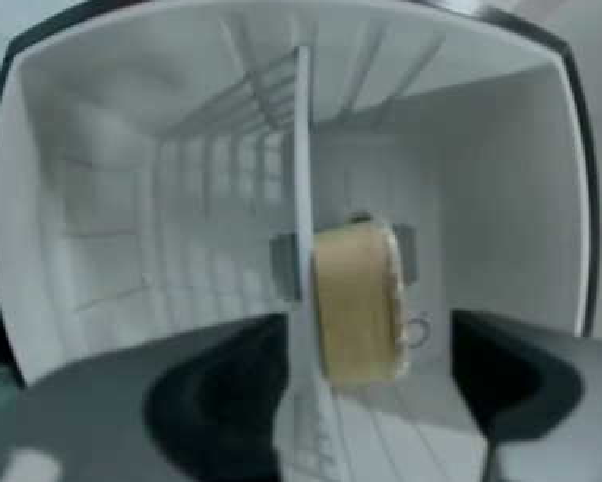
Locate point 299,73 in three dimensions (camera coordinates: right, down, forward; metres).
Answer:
(-0.006, -0.103, 0.128)

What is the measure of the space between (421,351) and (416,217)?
0.206 m

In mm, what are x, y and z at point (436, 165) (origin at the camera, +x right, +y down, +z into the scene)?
(172, -96, 259)

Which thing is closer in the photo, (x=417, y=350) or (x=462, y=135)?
(x=462, y=135)

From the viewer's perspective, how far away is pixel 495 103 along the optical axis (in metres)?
0.138

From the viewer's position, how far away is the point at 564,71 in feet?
0.250

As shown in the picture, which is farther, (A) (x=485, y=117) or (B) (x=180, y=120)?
(B) (x=180, y=120)

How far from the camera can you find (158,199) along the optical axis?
29.9 centimetres

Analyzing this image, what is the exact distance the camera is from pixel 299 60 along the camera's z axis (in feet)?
0.411

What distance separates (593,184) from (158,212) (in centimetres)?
44.8

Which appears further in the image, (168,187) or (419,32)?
(168,187)

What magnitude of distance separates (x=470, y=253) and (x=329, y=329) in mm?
209

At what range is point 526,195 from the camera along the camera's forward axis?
13.6 centimetres

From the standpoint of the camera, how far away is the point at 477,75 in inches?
4.82

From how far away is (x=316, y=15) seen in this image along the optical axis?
0.096 m

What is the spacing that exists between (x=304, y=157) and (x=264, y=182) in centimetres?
17.0

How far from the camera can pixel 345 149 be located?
0.285m
